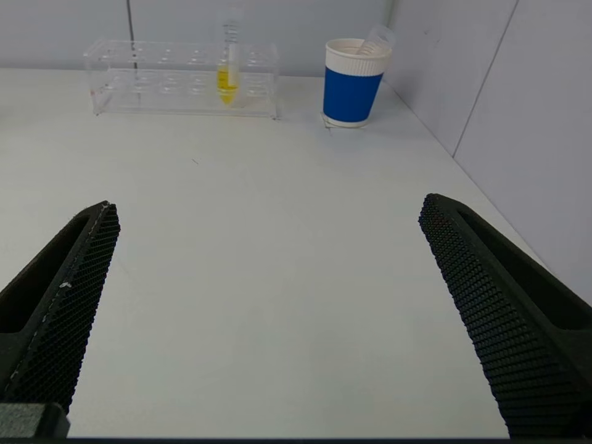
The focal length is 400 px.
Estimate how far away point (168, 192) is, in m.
0.383
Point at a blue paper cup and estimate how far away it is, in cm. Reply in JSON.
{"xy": [354, 69], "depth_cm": 45.6}
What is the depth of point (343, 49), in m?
0.497
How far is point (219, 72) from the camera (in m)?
0.505
